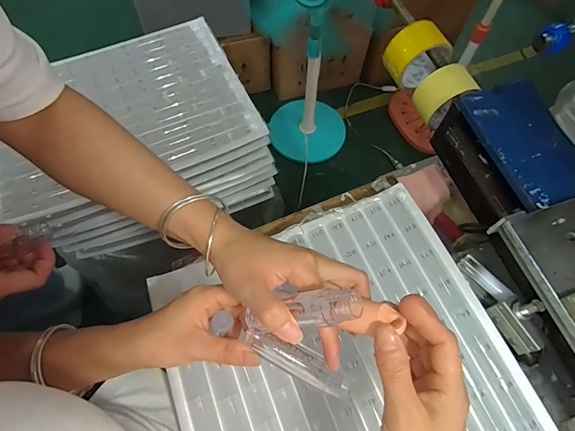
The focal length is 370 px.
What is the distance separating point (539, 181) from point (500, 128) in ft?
0.252

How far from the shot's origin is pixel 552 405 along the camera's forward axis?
0.386m

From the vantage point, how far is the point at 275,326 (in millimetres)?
240

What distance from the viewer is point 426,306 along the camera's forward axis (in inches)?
9.91

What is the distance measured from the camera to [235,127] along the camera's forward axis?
67.7 cm

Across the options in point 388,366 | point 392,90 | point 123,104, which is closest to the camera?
point 388,366

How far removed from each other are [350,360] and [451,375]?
168 mm

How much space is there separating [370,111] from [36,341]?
134.5 cm

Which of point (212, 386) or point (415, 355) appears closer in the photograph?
point (415, 355)

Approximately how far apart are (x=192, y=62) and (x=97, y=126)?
1.524 feet

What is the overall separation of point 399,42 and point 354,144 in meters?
0.780

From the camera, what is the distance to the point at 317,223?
467 mm

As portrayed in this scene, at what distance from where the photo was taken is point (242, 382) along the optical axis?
0.384 m

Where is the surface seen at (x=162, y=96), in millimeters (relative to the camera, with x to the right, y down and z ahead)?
(-237, -226, 695)

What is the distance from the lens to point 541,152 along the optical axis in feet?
1.369

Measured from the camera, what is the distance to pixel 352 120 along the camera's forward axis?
4.617ft

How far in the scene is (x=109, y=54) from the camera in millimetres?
748

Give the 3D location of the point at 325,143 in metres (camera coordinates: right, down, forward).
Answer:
(0.138, -0.257, 1.312)

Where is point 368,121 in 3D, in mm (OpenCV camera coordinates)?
(312, -363, 1409)

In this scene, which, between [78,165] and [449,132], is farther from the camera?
[449,132]

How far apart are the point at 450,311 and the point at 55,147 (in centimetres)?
43.3

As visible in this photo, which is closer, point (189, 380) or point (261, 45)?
point (189, 380)

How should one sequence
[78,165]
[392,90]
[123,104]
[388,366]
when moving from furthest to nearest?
[392,90], [123,104], [78,165], [388,366]
